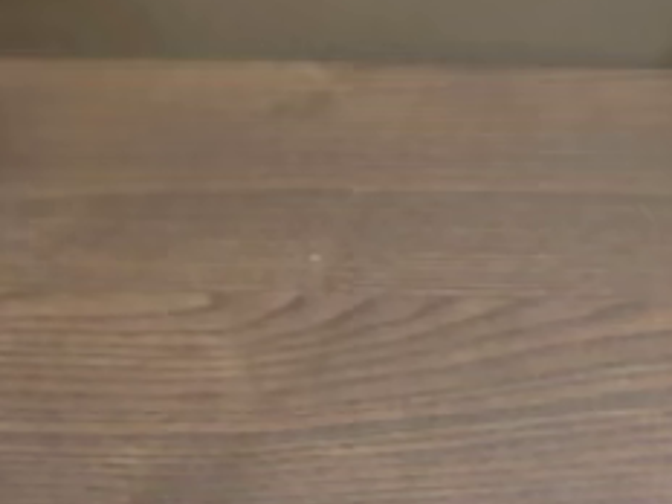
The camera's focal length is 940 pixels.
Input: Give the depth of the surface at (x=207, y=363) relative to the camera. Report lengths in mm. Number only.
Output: 374
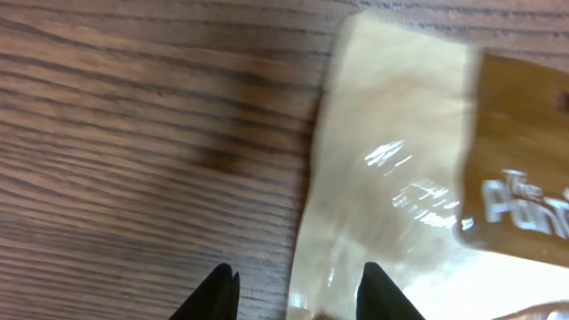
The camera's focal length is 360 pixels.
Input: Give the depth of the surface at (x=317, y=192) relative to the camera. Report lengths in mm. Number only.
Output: 129
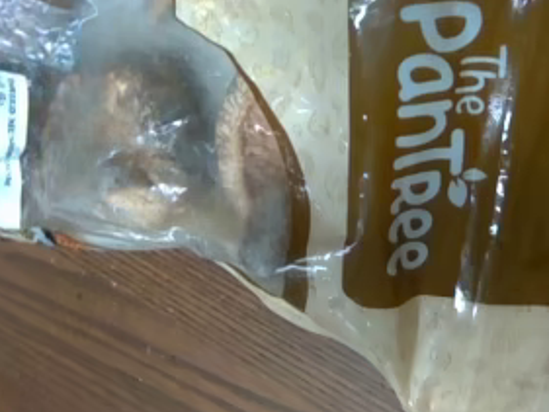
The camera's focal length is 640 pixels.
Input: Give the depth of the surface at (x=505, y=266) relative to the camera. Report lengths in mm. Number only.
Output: 121
